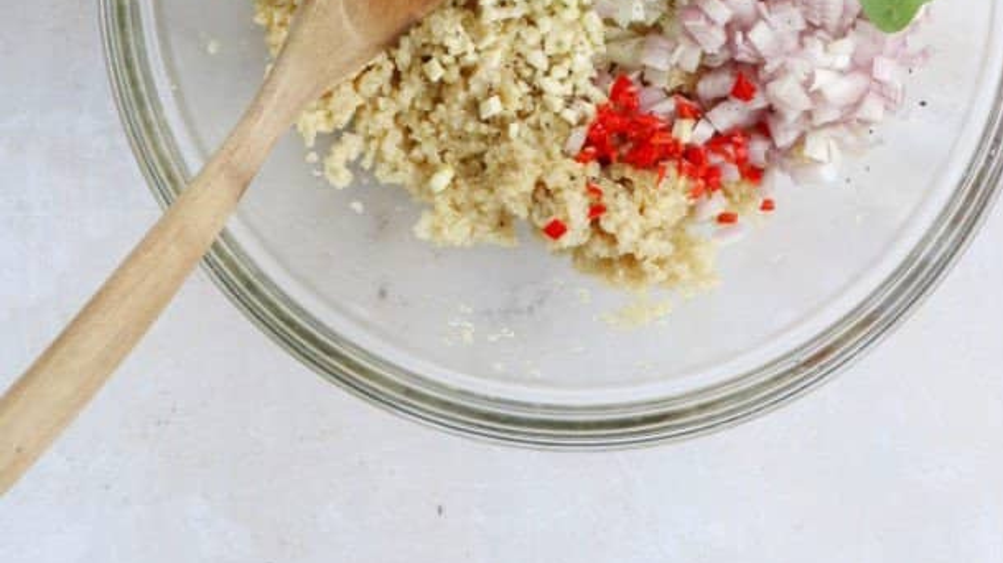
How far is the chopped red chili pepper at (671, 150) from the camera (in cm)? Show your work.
Edge pixels: (594, 115), (762, 179)
True span: about 5.0 cm
Apparent span = sqrt((762 - 594)^2 + (179 - 115)^2) = 180 px
Focal length: about 3100 px
Distance from the camera = focal length * true span / apparent span = 3100 * 5.0 / 180 = 86.1 cm
